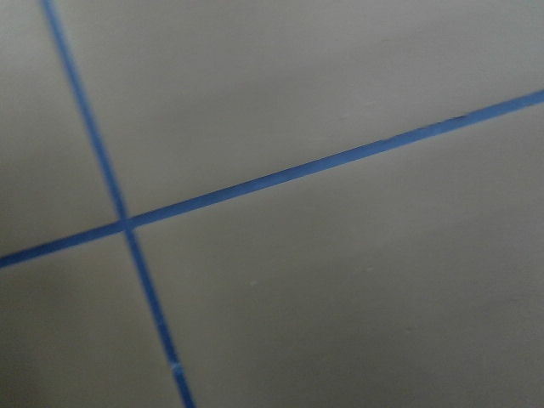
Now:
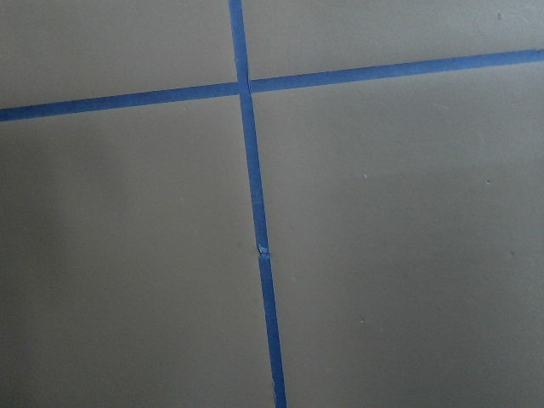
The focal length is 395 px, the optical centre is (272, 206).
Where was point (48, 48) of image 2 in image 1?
out of view
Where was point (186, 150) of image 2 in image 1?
[87, 289]
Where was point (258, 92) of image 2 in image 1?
[140, 225]
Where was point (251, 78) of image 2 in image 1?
[130, 215]
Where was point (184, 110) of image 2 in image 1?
[78, 254]
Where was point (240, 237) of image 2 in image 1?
[151, 358]
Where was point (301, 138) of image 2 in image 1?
[187, 259]
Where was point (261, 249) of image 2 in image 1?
[173, 365]
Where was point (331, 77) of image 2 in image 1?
[202, 201]
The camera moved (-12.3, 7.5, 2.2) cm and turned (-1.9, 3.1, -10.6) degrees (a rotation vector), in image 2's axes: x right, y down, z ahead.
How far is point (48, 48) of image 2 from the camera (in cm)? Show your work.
In image 1: out of view, so can't triangulate
Depth by eye ≈ 31.3 cm
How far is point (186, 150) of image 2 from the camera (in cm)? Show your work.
In image 1: (87, 289)
Lens distortion: small
With the camera's turn undone = (87, 289) rotated by (1.9, -3.1, 10.6) degrees = (50, 239)
Disparity in x = 50 − 186 = -136 px
Pixels from centre = 50 − 272 = -222 px
Depth = (focal length × move right − pixels from centre × move ahead) / disparity = (395 × (-12.3) − (-222) × 2.2) / (-136) = (-4858.5 − (-488.4)) / (-136) = -4370.1 / (-136) = 32.1 cm
